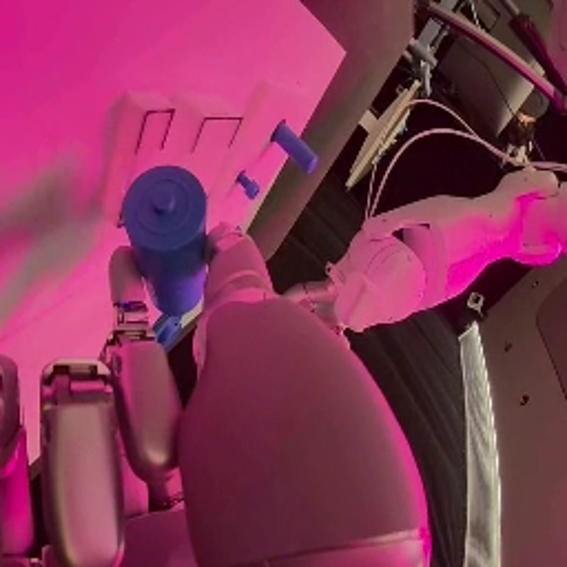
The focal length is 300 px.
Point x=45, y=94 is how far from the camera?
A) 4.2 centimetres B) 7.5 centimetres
B) 7.5 centimetres
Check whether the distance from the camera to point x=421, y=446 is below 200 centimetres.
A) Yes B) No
A) Yes
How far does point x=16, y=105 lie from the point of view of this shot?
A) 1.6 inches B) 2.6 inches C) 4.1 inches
B) 2.6 inches
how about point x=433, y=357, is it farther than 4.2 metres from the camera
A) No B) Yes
A) No
